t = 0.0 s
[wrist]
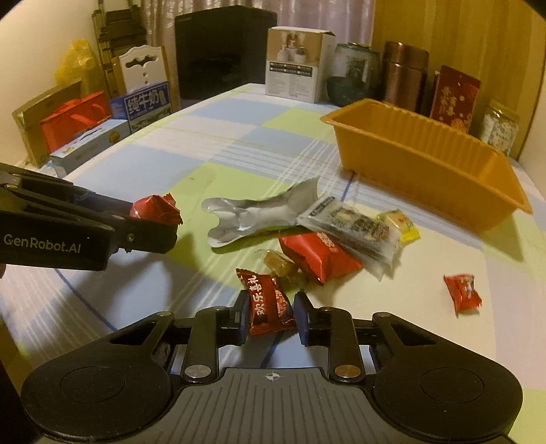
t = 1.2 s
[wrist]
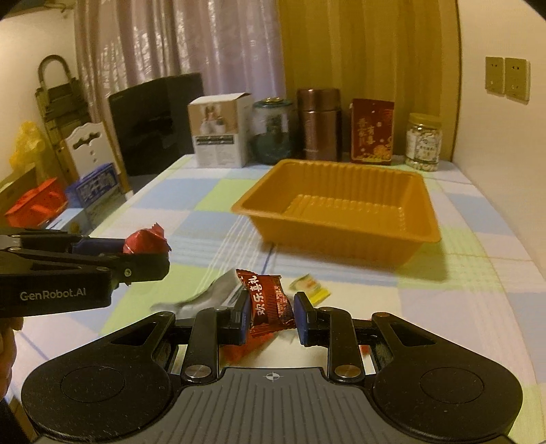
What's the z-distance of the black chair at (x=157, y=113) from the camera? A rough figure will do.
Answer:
About 771 millimeters from the camera.
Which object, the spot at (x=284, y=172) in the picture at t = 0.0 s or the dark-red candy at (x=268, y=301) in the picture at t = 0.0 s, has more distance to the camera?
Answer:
My answer is the spot at (x=284, y=172) in the picture at t = 0.0 s.
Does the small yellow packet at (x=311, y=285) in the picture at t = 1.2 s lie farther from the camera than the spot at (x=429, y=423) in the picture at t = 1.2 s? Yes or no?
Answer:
Yes.
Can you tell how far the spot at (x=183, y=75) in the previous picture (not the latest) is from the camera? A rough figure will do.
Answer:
Approximately 824 millimeters.
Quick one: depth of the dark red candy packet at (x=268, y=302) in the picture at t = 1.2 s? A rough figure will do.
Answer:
Depth: 135 millimeters.
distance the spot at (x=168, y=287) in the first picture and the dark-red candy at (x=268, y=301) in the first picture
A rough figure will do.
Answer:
I'd say 83 millimeters.
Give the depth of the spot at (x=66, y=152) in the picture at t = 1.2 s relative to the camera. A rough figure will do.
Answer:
Somewhere near 981 millimeters.
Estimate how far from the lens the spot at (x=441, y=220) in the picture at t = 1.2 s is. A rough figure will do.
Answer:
Estimated at 382 millimeters.
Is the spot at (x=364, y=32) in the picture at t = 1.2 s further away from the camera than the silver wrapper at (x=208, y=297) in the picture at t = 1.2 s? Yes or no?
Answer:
Yes.
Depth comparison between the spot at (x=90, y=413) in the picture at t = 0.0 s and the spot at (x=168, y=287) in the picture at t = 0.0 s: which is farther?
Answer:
Looks like the spot at (x=168, y=287) in the picture at t = 0.0 s.
